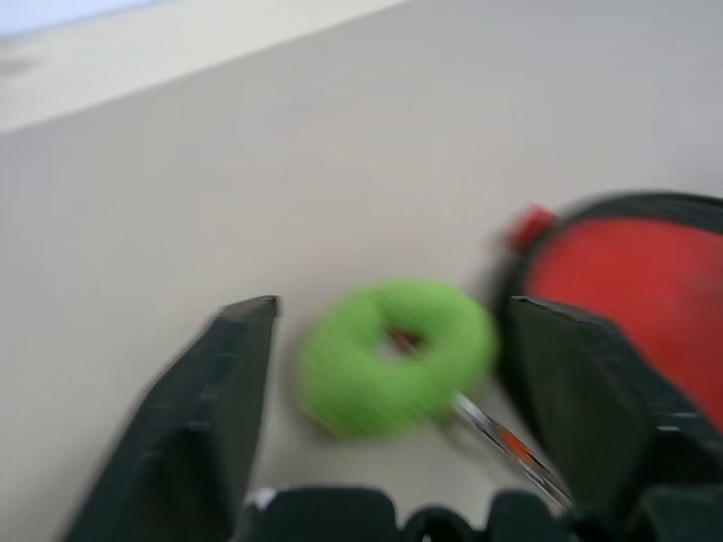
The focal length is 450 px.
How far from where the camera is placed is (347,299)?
167mm

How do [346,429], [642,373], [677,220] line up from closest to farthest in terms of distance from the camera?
[642,373]
[346,429]
[677,220]

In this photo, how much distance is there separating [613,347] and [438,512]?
3.9cm

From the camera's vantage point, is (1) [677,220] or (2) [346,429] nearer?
(2) [346,429]

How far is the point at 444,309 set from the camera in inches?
6.31

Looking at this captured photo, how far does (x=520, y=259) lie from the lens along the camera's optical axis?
0.632 feet

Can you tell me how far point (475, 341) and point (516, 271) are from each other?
51mm

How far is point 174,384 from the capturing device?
6.8 centimetres

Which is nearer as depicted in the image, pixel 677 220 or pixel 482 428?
pixel 482 428

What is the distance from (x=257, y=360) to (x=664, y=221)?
204 mm

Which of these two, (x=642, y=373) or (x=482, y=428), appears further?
(x=482, y=428)

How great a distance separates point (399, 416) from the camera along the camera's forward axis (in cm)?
14.2

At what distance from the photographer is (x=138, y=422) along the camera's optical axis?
6.3 cm

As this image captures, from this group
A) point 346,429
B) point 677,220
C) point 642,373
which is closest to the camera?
point 642,373

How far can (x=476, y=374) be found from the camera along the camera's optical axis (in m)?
0.15

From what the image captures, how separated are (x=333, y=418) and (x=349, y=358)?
0.065 feet

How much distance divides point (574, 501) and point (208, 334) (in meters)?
0.07

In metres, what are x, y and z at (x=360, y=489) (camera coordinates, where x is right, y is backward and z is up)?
(0.000, -0.062, -0.030)

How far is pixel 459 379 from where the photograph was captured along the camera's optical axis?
5.83 inches

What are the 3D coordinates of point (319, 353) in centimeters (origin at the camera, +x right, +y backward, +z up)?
(-1.4, -15.2, -2.7)

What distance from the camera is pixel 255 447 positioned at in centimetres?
8.4

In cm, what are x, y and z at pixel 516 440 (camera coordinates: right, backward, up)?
(5.2, -14.7, -5.6)

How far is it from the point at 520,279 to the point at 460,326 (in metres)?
0.04
